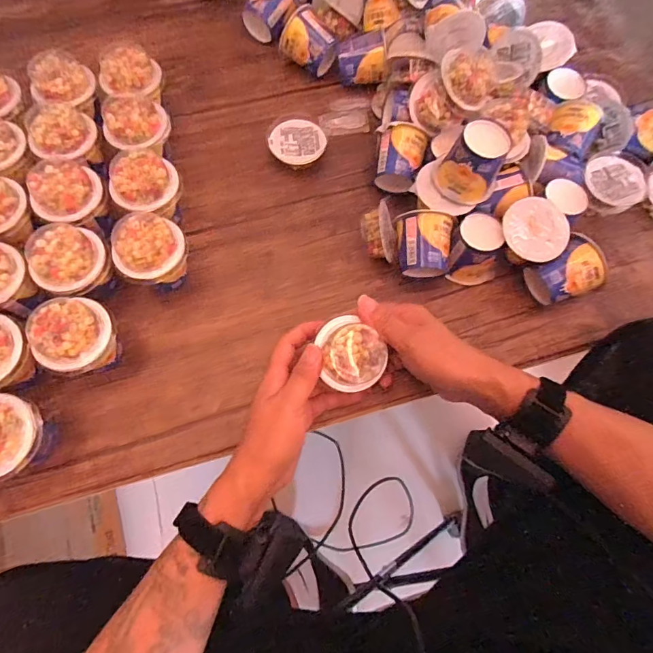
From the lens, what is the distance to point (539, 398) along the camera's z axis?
1.121 ft

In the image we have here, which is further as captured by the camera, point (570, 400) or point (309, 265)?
point (309, 265)

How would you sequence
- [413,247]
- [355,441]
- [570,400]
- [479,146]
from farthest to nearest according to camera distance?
[355,441] → [413,247] → [479,146] → [570,400]

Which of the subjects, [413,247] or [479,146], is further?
[413,247]

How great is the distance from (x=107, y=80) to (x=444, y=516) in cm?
84.9

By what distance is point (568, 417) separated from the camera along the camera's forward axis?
0.332 m

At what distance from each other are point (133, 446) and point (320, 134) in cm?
41.3

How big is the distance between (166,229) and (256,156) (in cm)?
18.0

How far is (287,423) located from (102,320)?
0.648 feet

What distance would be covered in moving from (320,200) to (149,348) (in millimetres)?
263

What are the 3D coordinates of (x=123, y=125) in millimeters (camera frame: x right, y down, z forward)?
(-216, -214, 445)

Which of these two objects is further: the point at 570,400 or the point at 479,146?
the point at 479,146

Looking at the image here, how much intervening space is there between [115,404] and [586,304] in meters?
0.519

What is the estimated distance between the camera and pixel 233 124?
54.2 centimetres

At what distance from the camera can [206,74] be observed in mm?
572

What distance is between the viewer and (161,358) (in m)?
0.444

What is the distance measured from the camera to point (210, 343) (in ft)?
1.495

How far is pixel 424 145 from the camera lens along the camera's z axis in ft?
1.584

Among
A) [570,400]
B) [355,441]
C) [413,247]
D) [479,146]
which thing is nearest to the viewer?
[570,400]

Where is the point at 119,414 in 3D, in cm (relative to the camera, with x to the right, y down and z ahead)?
(-20.9, 8.9, 42.3)

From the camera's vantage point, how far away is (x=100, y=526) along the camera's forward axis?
0.694 meters

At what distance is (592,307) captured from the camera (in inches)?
18.46

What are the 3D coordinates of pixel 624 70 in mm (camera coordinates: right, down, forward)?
(447, -385, 630)
